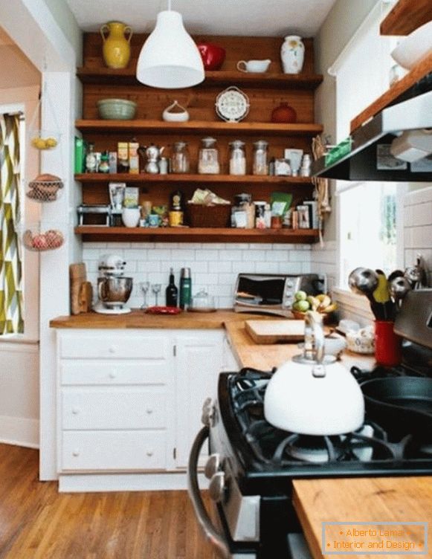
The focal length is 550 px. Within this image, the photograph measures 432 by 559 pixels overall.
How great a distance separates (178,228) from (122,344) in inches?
32.5

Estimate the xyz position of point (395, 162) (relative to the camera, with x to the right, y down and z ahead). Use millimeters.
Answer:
(585, -381, 1774)

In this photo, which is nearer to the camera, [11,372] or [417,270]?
[417,270]

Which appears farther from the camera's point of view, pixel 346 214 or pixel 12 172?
pixel 12 172

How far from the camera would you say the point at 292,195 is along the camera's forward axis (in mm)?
3656

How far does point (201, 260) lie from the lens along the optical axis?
12.1 feet

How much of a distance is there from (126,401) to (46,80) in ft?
6.22

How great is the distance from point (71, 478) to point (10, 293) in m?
1.43

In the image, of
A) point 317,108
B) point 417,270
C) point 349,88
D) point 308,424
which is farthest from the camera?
point 317,108

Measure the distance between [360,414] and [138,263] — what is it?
9.14ft

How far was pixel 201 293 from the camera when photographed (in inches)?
138

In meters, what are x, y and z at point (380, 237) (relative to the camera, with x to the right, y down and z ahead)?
(0.80, -0.21, 2.66)

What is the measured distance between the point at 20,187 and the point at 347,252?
2.25 m

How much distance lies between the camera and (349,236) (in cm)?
309

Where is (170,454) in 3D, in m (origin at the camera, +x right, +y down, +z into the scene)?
(-0.25, 0.97, 3.02)

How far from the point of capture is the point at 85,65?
355cm

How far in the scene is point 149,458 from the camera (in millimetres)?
3010

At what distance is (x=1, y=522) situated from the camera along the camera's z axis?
103 inches

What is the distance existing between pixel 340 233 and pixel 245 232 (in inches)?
23.7

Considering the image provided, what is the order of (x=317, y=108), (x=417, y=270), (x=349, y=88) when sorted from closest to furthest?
(x=417, y=270) → (x=349, y=88) → (x=317, y=108)

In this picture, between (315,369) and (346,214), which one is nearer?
(315,369)

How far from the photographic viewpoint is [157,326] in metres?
2.96

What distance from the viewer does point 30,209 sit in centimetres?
361
